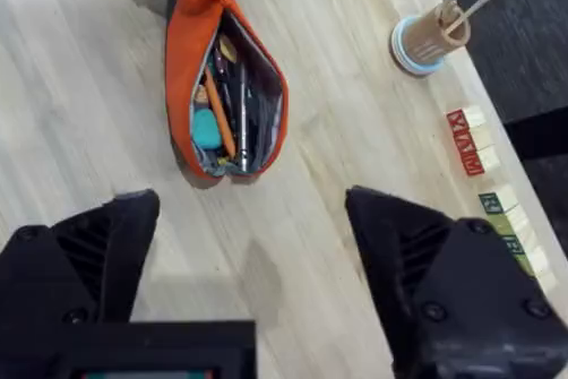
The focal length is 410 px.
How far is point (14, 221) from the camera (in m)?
0.399
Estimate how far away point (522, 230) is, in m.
0.542
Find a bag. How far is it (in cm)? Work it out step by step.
Position in the image: (225, 79)
Edges: (165, 74), (281, 74)
Span in the image = 281 - 165 = 116 px
Physical span ≈ 11.8 cm
Depth = focal length · physical span / span in the image = 410 · 11.8 / 116 = 41.7 cm
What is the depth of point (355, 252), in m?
0.500
